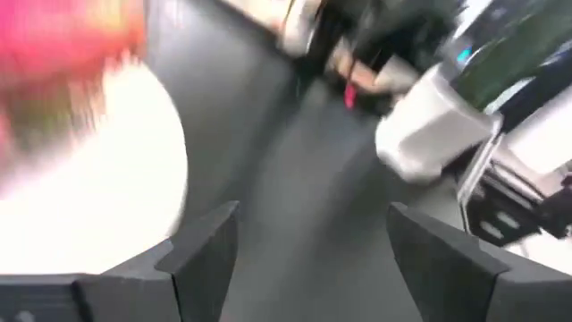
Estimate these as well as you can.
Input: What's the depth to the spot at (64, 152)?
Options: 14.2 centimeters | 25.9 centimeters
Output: 25.9 centimeters
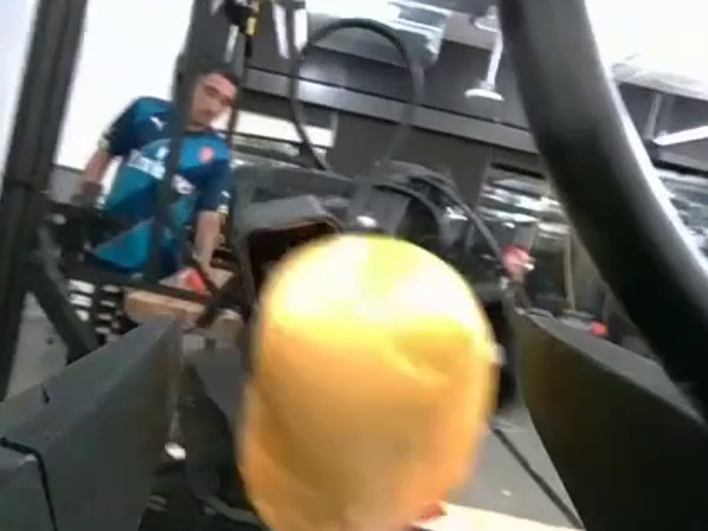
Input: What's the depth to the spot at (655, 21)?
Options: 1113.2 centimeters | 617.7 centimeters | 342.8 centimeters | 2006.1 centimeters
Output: 342.8 centimeters
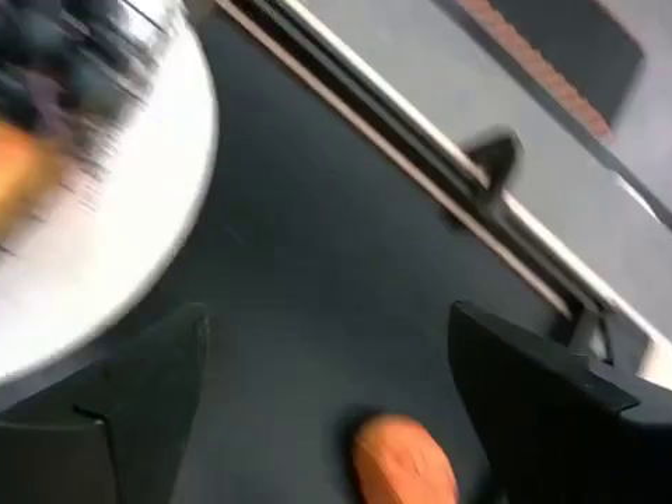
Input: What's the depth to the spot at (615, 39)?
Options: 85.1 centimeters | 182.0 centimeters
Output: 182.0 centimeters
